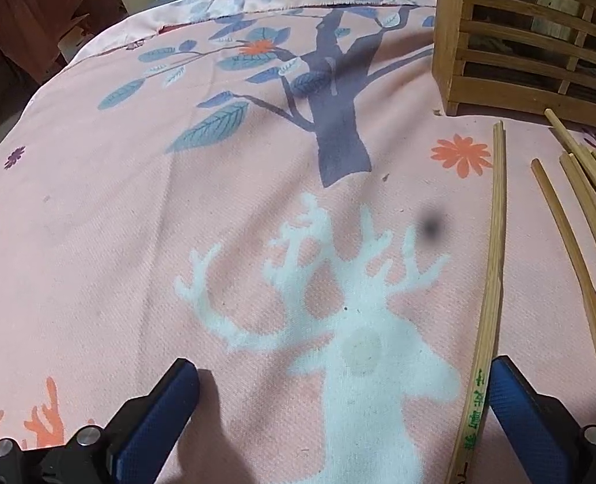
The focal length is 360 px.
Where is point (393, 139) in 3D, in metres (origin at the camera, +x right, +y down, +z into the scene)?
(0.046, -0.051, 0.164)

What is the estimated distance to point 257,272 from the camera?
0.131 meters

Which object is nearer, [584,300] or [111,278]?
[584,300]

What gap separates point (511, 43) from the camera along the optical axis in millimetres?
141

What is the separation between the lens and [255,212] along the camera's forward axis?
147 mm

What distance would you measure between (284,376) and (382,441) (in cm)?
3.8

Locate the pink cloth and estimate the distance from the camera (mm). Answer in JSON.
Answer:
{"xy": [111, 244], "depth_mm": 150}

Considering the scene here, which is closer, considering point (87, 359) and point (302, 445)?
point (302, 445)

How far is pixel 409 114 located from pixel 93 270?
176 mm

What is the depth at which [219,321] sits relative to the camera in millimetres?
122

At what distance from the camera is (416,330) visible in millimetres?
112

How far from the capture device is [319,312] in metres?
0.120

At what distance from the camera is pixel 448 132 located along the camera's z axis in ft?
0.545

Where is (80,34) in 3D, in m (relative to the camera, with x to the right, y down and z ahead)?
(-1.148, -1.063, 1.325)

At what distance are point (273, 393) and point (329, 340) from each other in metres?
0.026

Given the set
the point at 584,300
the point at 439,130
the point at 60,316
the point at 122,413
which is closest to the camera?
the point at 122,413

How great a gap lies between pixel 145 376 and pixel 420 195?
0.130 meters

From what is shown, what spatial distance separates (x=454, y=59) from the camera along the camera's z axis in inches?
6.03
